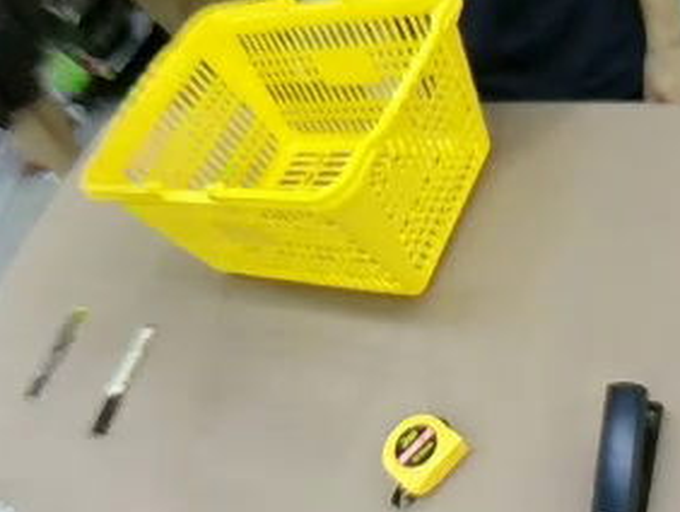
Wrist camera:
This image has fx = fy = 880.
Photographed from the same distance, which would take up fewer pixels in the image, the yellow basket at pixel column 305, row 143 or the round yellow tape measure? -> The round yellow tape measure
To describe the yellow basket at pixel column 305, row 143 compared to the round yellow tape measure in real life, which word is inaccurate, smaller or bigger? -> Smaller
